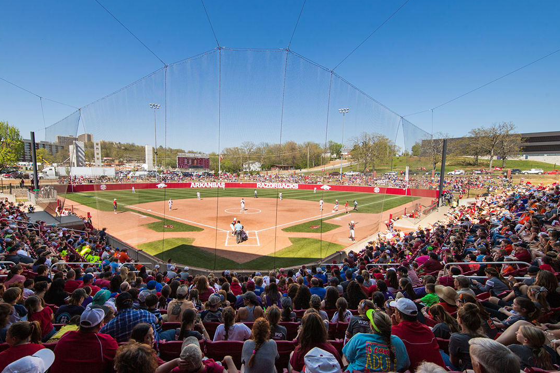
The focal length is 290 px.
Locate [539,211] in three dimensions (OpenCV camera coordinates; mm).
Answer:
(13667, 1385, 17516)

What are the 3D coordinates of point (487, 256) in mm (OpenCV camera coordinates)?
(6884, 2402, 10755)

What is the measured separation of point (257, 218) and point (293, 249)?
9.43 metres

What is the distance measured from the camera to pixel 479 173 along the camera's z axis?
6153cm

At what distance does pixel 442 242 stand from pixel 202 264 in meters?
11.9

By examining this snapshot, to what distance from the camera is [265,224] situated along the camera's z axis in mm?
24925

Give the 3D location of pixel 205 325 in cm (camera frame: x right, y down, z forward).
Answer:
(-128, 235, 473)

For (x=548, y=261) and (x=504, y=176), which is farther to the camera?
(x=504, y=176)

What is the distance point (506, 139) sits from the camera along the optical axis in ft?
216

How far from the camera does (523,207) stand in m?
20.6

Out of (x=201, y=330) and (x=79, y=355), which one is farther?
(x=201, y=330)

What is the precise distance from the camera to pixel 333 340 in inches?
165

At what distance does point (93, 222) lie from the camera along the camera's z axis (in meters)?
23.5

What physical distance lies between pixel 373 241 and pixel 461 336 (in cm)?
1625

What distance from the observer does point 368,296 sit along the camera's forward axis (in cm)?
686

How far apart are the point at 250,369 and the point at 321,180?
3566cm

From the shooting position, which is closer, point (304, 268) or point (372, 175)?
point (304, 268)

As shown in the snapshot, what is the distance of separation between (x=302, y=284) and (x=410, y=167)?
2308 centimetres

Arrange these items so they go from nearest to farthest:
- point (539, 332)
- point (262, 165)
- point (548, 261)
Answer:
point (539, 332)
point (548, 261)
point (262, 165)

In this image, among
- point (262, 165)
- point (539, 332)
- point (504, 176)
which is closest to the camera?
point (539, 332)

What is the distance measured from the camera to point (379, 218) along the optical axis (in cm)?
2250

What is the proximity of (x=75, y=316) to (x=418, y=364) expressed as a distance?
15.7 ft

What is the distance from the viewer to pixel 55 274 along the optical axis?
20.4 ft
